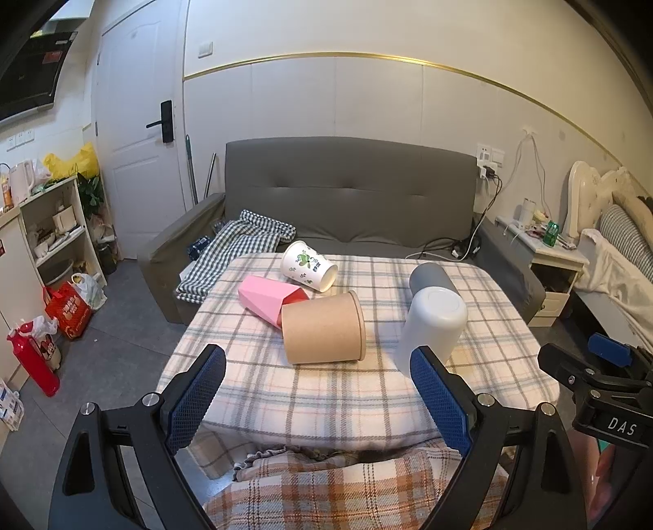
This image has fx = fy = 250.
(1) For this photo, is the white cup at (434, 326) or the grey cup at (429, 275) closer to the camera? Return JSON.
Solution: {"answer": "white cup"}
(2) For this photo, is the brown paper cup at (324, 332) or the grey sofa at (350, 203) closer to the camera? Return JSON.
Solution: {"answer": "brown paper cup"}
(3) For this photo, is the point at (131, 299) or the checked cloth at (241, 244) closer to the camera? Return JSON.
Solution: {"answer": "checked cloth at (241, 244)"}
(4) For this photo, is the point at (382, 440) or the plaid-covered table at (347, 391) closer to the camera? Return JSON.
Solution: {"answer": "point at (382, 440)"}
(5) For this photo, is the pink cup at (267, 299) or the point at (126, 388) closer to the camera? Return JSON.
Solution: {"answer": "pink cup at (267, 299)"}
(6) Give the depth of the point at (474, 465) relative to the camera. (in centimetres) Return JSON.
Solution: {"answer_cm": 4.2}
